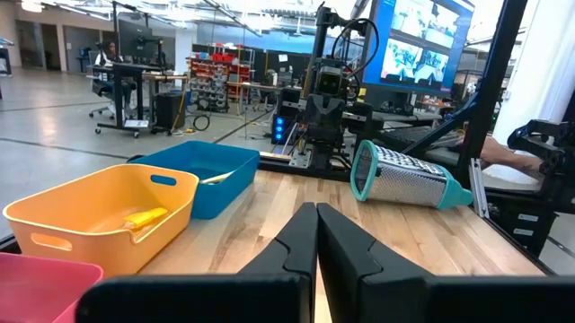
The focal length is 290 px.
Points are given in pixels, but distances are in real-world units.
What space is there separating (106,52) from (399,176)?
3.838m

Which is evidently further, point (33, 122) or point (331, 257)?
point (33, 122)

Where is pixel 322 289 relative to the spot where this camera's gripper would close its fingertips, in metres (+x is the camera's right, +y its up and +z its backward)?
(0.025, -0.116, -0.203)

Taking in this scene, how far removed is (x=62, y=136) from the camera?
9.367ft

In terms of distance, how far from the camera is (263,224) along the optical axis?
16.36 inches

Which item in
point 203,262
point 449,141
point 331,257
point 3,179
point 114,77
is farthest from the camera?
point 114,77

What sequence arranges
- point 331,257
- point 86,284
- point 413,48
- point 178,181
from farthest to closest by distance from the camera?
point 413,48 → point 178,181 → point 86,284 → point 331,257

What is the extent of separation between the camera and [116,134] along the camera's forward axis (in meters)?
3.110

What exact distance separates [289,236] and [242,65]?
4121 millimetres

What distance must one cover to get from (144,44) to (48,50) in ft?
7.581

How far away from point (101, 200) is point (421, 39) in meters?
0.931

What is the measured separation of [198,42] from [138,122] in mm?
1505

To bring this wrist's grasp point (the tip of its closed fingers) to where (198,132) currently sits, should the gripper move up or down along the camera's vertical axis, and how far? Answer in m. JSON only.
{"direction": "up", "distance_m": 0.384}

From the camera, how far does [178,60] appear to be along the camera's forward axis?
4.102 m

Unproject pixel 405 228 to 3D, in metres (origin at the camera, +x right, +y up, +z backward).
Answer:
(0.177, -0.098, -0.445)

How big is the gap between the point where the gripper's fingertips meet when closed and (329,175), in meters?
0.505

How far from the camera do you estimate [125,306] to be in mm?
36

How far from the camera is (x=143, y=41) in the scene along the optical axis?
10.853 feet

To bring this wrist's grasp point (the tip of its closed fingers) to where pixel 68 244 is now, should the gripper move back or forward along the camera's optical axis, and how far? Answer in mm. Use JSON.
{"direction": "forward", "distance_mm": 165}

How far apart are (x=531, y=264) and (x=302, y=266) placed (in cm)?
47.6

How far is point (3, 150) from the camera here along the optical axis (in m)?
2.438

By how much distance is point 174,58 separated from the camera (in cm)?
410.7

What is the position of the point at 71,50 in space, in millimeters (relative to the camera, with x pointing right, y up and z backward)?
(-3353, 1745, -4414)

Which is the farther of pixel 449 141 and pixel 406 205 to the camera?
pixel 449 141

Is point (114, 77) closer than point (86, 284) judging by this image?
No

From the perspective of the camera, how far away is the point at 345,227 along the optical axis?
3.25 inches

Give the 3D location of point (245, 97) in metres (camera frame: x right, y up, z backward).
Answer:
(-0.625, 0.946, -4.110)
